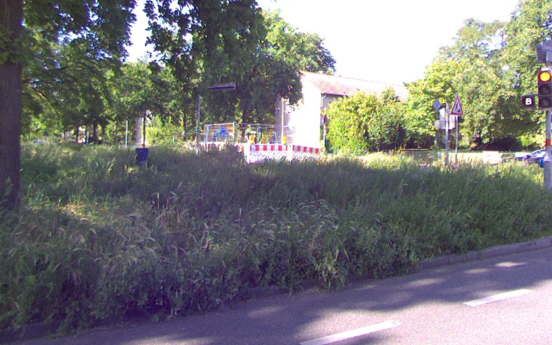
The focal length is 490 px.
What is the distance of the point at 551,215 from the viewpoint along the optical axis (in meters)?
8.95

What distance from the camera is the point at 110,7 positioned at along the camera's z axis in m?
6.43

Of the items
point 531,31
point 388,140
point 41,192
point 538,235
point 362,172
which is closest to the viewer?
point 41,192

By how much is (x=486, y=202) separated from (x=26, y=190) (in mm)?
6909

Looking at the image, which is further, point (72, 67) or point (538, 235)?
point (72, 67)

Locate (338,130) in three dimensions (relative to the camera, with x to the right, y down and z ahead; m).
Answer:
(6.15, -3.98, 47.62)

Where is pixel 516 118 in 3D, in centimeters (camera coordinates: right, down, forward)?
(1660, -363, 3382)

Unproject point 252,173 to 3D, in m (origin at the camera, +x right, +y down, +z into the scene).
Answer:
(-0.44, 0.02, 8.90)

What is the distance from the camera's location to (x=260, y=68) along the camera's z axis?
34405 millimetres

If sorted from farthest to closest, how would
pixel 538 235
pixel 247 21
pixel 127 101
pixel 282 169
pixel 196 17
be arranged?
pixel 127 101
pixel 282 169
pixel 538 235
pixel 196 17
pixel 247 21

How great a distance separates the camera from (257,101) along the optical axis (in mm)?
31436

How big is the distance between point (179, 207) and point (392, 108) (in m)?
41.0

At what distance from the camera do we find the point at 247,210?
6527mm

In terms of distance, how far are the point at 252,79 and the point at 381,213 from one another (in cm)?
2564

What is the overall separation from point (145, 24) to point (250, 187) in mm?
3173

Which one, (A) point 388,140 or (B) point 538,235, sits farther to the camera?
(A) point 388,140

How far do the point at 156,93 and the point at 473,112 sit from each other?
24.0 meters

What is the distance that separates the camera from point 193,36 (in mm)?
7543

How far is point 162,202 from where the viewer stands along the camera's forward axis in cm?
697

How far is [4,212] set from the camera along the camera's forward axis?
5214 millimetres

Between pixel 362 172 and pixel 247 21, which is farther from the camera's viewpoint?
pixel 362 172

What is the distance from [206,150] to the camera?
58.2 ft

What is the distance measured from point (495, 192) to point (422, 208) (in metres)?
2.12
